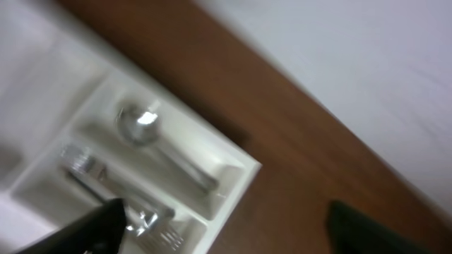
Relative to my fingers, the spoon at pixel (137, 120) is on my left.
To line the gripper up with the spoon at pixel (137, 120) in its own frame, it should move 5.6 inches left and 2.9 inches down.
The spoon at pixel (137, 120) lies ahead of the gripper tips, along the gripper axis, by 10.6 inches.
